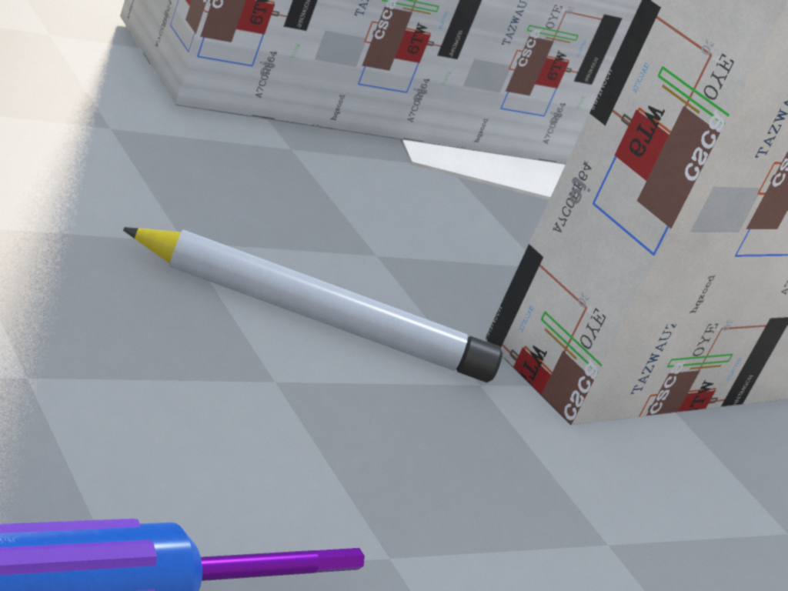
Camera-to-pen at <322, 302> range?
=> About 36.5 centimeters
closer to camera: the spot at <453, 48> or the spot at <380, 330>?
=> The spot at <380, 330>
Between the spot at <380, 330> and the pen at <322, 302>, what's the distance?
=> About 1.5 centimeters
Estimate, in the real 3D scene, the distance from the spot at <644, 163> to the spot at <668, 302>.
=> About 3.5 centimeters
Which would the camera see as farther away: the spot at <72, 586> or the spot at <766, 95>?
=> The spot at <766, 95>
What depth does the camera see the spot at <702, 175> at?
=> About 34.1 centimeters
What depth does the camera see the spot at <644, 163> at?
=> About 35.1 centimeters
